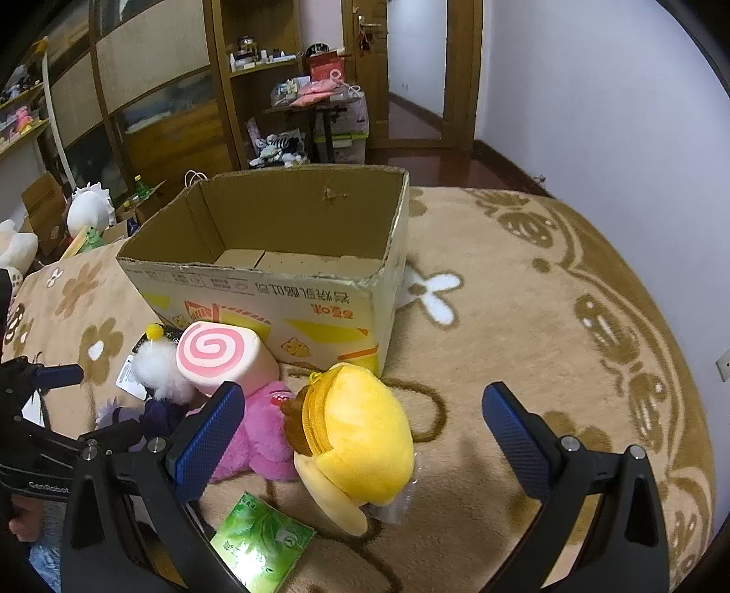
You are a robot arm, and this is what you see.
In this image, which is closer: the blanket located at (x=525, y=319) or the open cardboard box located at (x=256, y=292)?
It's the open cardboard box.
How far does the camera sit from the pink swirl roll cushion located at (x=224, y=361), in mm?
Approximately 179 mm.
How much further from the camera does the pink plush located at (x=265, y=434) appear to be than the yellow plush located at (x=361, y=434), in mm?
Depth difference is 24 mm.
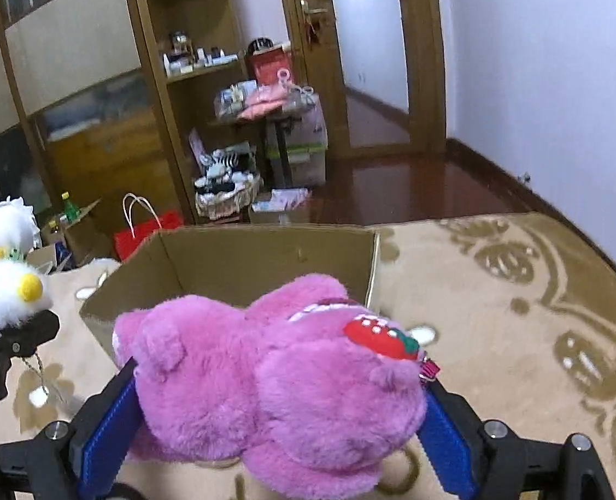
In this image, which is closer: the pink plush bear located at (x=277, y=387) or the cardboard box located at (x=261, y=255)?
It's the pink plush bear.
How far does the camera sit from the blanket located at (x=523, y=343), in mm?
Approximately 281 mm.
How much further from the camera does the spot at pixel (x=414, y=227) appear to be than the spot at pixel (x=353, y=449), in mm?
Depth difference is 403 mm.
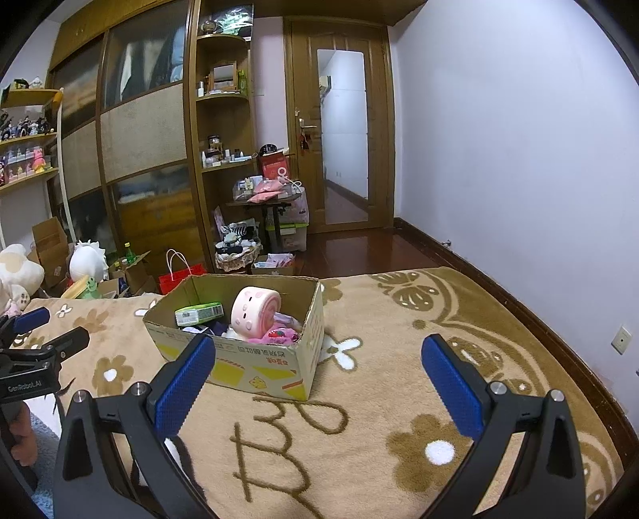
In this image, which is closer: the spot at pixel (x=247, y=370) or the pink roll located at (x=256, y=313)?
It's the spot at pixel (x=247, y=370).
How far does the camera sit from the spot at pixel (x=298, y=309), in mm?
Approximately 390 mm.
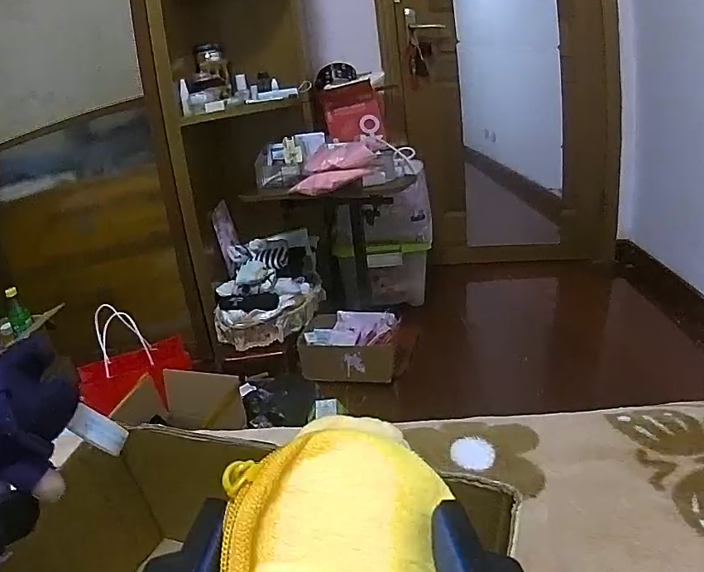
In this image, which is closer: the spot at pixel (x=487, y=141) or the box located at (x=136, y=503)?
It's the box located at (x=136, y=503).
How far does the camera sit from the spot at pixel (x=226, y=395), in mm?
Approximately 824 mm.
